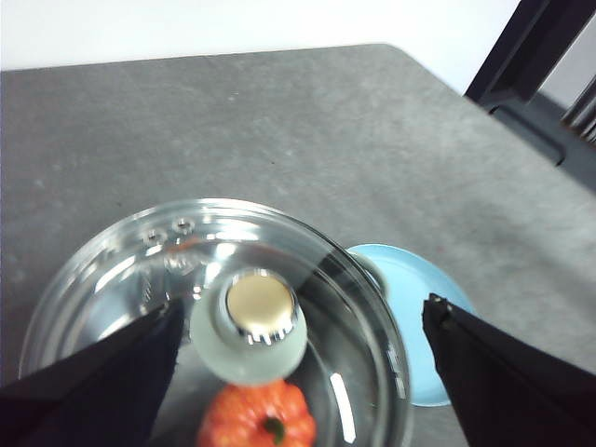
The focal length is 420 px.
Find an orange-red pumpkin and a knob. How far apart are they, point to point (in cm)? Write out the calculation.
Orange-red pumpkin: at (257, 419), depth ≈ 28.3 cm
Knob: at (253, 320), depth ≈ 22.9 cm
Offset in the image plane ≈ 7.8 cm
Depth offset = 28.3 − 22.9 = 5.4 cm
Distance = √(offset in the image plane² + depth offset²) = √(7.8² + 5.4²) = 9.5 cm
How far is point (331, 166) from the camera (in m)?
0.679
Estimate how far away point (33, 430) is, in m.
0.069
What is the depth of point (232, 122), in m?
0.678
